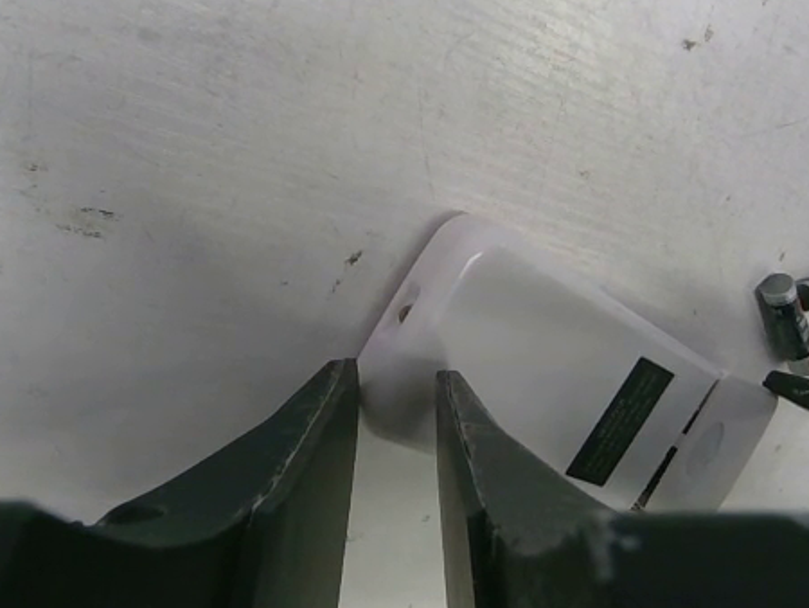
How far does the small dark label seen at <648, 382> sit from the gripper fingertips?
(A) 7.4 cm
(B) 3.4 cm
A
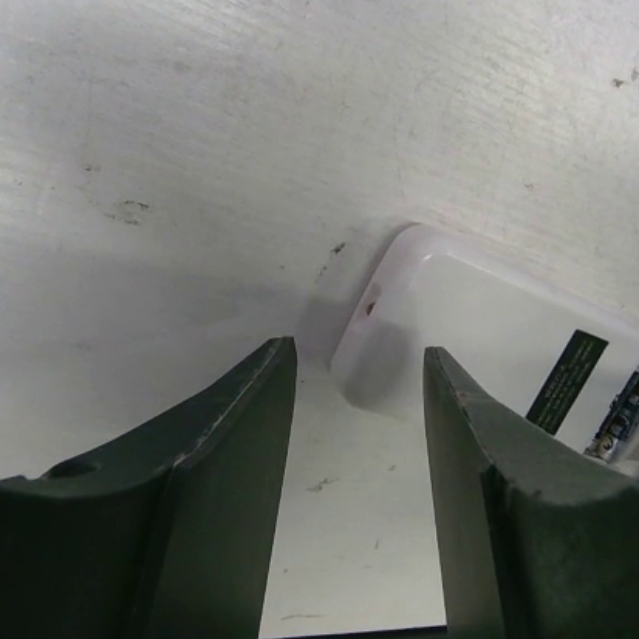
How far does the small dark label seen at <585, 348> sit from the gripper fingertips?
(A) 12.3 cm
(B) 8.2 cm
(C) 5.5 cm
B
